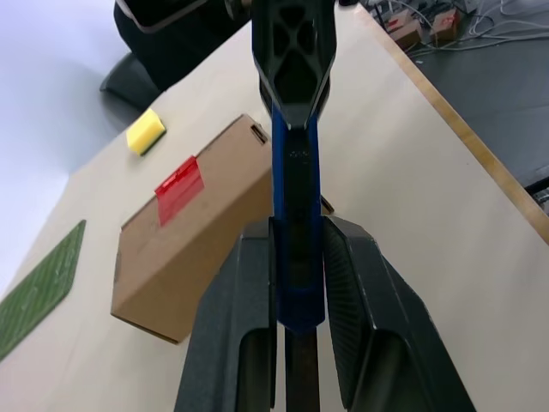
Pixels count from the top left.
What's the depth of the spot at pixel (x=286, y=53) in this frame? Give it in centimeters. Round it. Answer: 10 centimeters
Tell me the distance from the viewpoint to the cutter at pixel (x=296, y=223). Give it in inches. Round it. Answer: 4 inches
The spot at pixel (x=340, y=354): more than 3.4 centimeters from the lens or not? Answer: yes
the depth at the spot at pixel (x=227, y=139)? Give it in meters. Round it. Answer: 0.27 meters
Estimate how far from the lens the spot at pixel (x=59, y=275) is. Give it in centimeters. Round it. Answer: 51 centimeters
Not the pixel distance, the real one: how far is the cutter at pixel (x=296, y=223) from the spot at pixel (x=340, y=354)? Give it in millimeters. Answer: 35 millimeters
